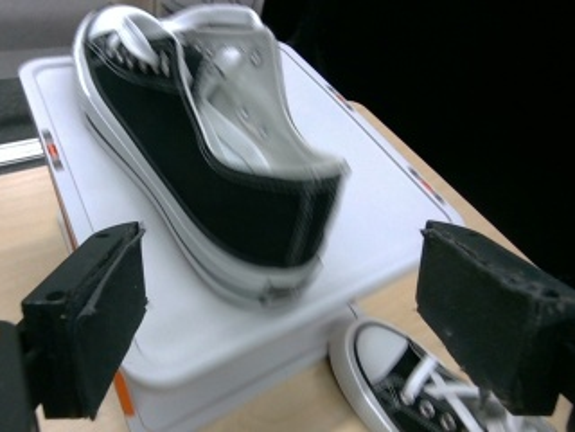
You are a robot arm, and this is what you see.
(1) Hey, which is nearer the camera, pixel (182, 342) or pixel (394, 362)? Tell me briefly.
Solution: Pixel (182, 342) and pixel (394, 362) differ in depth, and the closer of them is pixel (182, 342).
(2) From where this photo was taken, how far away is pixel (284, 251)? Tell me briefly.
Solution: Pixel (284, 251) appears at a camera distance of 0.188 m.
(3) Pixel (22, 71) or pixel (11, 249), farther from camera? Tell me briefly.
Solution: In this photo, of pixel (22, 71) and pixel (11, 249), the more distant one is pixel (11, 249).
